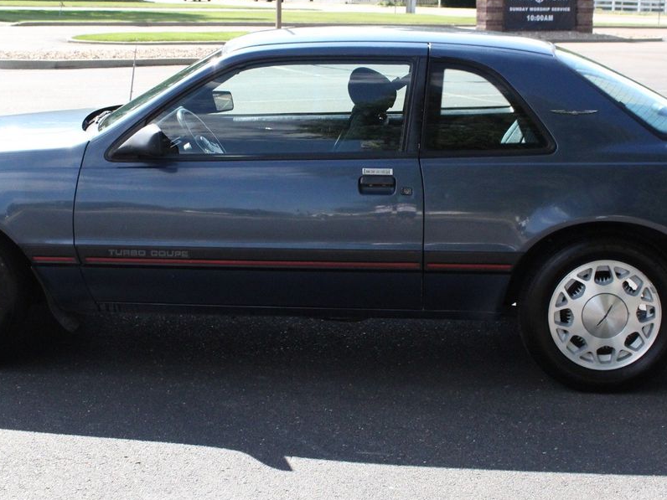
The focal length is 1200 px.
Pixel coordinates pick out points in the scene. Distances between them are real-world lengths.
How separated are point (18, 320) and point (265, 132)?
1389 mm

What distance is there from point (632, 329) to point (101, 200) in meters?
2.35

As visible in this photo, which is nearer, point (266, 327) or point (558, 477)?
point (558, 477)

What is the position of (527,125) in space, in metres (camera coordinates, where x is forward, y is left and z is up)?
(5.19, -0.84, 0.54)

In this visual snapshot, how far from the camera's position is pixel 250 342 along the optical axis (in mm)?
5941

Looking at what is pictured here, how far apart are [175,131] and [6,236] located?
0.88 metres

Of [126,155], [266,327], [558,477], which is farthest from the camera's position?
[266,327]

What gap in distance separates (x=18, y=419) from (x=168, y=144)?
4.30ft

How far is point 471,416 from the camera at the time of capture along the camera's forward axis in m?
4.97

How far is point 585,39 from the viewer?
35.9 metres

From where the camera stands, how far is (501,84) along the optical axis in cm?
524

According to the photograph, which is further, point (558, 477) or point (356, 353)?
point (356, 353)

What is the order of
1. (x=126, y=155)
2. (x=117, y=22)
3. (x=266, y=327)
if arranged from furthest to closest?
(x=117, y=22) → (x=266, y=327) → (x=126, y=155)

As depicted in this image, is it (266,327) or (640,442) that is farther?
(266,327)

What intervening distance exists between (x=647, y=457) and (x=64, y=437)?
7.33ft

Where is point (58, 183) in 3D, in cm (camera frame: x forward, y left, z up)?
(518, 120, 29)

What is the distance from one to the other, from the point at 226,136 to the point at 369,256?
0.84 meters

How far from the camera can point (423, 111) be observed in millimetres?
5197

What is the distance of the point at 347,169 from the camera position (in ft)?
16.8

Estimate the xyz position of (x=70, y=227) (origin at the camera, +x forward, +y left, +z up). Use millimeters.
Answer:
(5187, 1141, 98)

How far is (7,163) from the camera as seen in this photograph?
17.2 ft

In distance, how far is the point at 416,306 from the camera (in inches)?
206

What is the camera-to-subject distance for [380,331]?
244 inches
